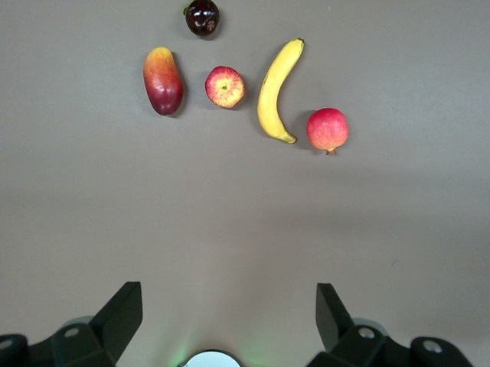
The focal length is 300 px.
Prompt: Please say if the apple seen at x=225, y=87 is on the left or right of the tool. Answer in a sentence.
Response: From the hand's current position, the apple seen at x=225, y=87 is to the left.

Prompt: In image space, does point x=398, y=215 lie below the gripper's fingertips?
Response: No.

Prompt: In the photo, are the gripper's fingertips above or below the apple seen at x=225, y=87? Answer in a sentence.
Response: In the photo, the gripper's fingertips are below the apple seen at x=225, y=87.

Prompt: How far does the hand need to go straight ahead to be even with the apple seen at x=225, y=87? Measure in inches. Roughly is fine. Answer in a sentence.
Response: In the gripper's forward direction, the gap from the tips to the apple seen at x=225, y=87 measures 15 inches.

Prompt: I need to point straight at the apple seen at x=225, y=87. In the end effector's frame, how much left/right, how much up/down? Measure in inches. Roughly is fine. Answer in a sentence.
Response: It's 1 inch left and 8 inches up in the gripper's frame.

